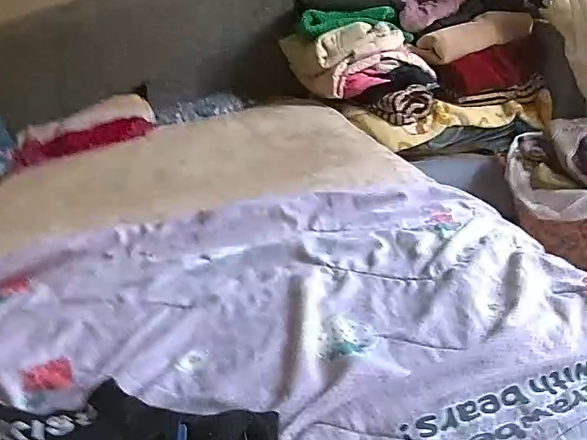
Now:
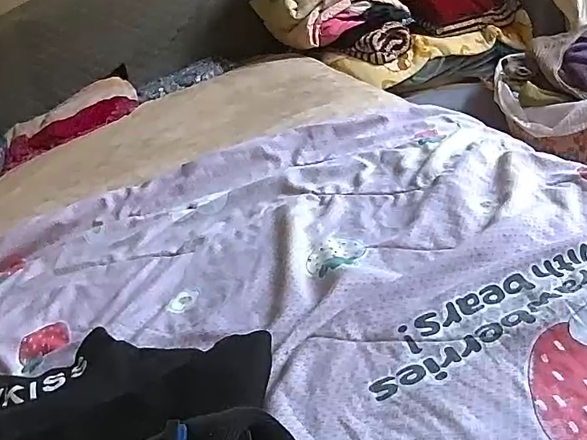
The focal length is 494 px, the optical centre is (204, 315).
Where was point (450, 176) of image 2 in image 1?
[462, 271]
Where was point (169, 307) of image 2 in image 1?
[178, 364]
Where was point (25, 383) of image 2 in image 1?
[29, 420]
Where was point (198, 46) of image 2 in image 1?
[221, 77]
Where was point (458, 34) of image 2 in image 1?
[480, 105]
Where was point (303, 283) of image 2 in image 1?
[312, 364]
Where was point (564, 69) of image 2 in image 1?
[579, 156]
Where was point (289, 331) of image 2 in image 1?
[296, 412]
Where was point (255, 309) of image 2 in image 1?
[264, 383]
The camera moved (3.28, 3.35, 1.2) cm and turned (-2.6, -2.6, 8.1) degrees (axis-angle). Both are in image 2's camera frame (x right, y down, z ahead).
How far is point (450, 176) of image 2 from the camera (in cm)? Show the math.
Same point in image 1: (462, 271)
Lens distortion: too large to triangulate
Estimated depth ~ 43.1 cm
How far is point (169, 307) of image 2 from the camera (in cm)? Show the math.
Same point in image 1: (178, 364)
Lens distortion: small
Without the rotation = (178, 364) rotated by (2.6, 2.6, -8.1) degrees = (206, 343)
Shift in x = 206 - 169 = 37 px
Pixels from centre = 206 - 204 = 2 px
Depth = (focal length * move right - pixels from centre * move ahead) / shift = (494 * 3.28 - 2 * 1.2) / 37 = (1620.32 - 2.4) / 37 = 1617.92 / 37 = 43.7 cm
